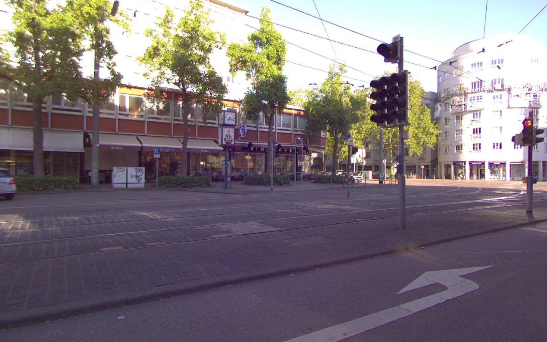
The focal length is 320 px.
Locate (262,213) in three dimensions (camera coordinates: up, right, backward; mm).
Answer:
(-1182, -326, -9321)

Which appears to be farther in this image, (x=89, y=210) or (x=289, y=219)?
(x=89, y=210)

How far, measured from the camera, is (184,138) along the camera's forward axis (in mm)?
24791

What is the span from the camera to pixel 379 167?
38346 mm

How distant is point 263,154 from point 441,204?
2528 centimetres

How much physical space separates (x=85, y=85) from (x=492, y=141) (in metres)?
64.5

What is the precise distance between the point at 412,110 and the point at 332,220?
236 ft

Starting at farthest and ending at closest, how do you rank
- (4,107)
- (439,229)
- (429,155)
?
(429,155) → (4,107) → (439,229)

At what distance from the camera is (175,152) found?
3021 cm

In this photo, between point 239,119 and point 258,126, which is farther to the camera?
point 258,126

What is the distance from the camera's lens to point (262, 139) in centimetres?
3360

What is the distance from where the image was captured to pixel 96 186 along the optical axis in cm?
2041

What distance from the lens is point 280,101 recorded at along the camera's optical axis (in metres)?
28.2

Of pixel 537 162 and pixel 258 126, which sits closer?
pixel 258 126

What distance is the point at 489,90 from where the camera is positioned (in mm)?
58704

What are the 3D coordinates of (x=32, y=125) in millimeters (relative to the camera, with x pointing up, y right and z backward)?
(2645, -14581, -18985)

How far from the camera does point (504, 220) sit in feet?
28.4

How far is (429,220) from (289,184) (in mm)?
19289

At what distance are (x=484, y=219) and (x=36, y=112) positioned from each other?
22957 millimetres

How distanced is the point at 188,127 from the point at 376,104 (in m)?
23.8

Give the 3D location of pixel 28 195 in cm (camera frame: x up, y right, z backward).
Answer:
(-120, -1238, -1592)

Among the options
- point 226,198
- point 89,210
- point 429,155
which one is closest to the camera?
point 89,210

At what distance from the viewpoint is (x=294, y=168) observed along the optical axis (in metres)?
38.7
